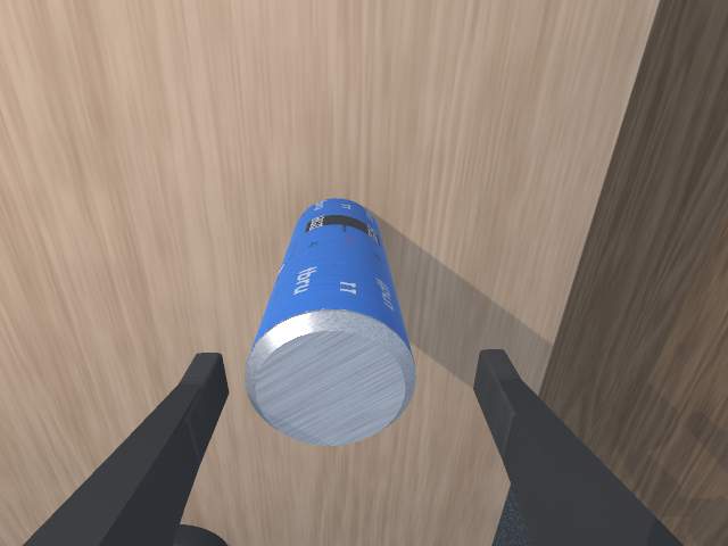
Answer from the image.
Please tell me whether the surface at [698, 67] or the can near [332, 333] is farther from the camera.
(A) the surface at [698, 67]
(B) the can near [332, 333]
Answer:
A
Please tell me whether the surface at [140, 389] or the surface at [695, 529] is farther from the camera.
(A) the surface at [140, 389]
(B) the surface at [695, 529]
Answer:
B
Please tell me whether the surface at [537, 388] or the surface at [198, 241] is farther from the camera.
(A) the surface at [198, 241]
(B) the surface at [537, 388]
Answer:
B
Please tell me whether the surface at [706, 311] or the surface at [63, 304] is farther from the camera.
(A) the surface at [63, 304]
(B) the surface at [706, 311]
Answer:
B
How much distance lies between the can near [332, 333] and the surface at [63, 304], point to point?
(A) 23.3 centimeters
(B) 10.7 centimeters
Answer:
A
For the log: distance between the surface at [706, 311] and the surface at [140, 389]?
(A) 68.7 centimeters
(B) 113.3 centimeters
Answer:
A
Quick check: how far is the surface at [698, 67] from the surface at [537, 388]?
(A) 56.9 centimeters
(B) 102.8 centimeters
(C) 31.5 centimeters
(D) 185.6 centimeters
Answer:
A
